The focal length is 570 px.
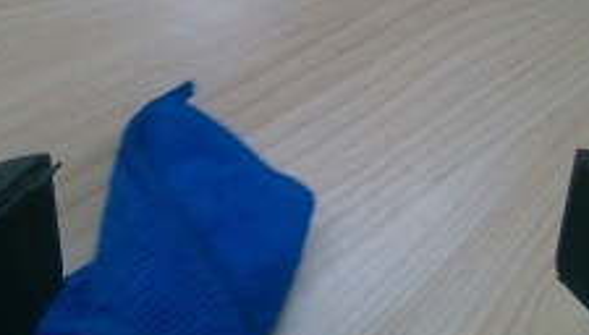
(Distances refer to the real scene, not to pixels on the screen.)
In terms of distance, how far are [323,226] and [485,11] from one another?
137 millimetres

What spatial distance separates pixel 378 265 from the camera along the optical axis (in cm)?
18.2

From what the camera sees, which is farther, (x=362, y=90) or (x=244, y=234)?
(x=362, y=90)

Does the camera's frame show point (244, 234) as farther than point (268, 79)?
No

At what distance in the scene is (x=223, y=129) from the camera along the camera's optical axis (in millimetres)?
203

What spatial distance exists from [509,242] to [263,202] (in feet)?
0.267

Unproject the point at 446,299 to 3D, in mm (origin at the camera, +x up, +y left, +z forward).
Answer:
(-40, -46, 178)

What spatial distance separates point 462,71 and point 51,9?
0.569 feet

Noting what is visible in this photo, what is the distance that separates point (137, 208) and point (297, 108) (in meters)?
0.073

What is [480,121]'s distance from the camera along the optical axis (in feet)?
0.726

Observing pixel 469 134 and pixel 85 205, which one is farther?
pixel 469 134

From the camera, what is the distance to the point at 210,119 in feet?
0.672

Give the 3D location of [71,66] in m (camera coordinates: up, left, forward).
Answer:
(0.039, 0.087, 0.214)

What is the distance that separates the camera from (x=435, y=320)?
0.570 feet

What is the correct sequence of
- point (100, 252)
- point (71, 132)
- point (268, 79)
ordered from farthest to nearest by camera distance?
point (268, 79), point (71, 132), point (100, 252)

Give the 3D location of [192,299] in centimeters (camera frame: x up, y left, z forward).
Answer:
(-3.7, 2.9, 15.8)

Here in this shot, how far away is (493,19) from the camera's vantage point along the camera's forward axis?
0.839ft

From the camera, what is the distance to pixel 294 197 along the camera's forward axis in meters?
0.189

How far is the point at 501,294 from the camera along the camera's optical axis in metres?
0.181

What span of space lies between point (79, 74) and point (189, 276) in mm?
99

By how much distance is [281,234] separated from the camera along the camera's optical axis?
0.179 meters

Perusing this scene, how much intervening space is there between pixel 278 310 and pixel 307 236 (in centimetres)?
2.7

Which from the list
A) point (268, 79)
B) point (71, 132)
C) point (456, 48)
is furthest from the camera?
point (456, 48)
